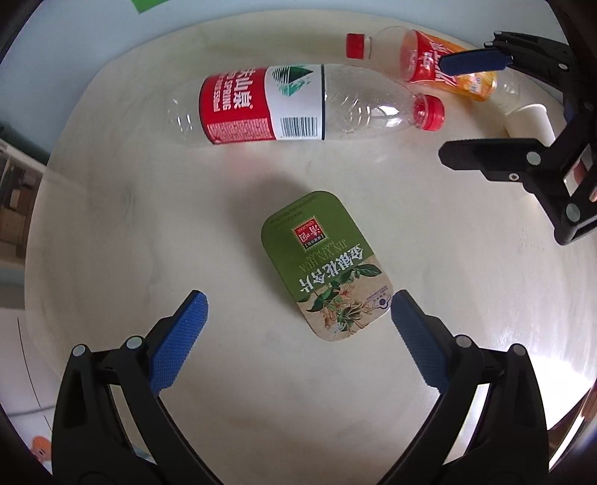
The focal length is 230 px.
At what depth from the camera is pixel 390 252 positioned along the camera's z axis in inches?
6.60

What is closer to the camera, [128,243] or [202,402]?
[202,402]

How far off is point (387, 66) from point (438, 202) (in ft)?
0.551

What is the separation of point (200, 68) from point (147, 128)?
0.122 m

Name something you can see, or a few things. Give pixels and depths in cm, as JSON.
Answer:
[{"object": "round cream tabletop", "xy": [123, 231], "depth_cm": 19.1}, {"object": "green tin", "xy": [327, 265], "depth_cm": 14.5}]

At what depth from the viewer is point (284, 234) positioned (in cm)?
15.4

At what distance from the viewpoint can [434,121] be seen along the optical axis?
6.05 inches

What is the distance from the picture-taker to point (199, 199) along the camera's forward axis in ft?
0.626

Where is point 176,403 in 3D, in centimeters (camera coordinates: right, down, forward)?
(-11.5, 15.9, 14.6)

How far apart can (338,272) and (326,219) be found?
3.6 centimetres

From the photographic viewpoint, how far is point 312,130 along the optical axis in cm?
15.8

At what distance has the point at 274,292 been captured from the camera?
0.548 ft

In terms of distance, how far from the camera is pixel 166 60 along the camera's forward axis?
0.274 meters

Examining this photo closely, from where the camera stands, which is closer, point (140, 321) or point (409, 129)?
point (140, 321)

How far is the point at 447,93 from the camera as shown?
0.677 feet

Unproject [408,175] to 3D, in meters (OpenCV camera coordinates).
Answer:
(0.095, -0.052, 0.182)

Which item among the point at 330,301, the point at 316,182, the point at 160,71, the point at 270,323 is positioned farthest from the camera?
the point at 160,71

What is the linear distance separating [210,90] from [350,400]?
26.1cm
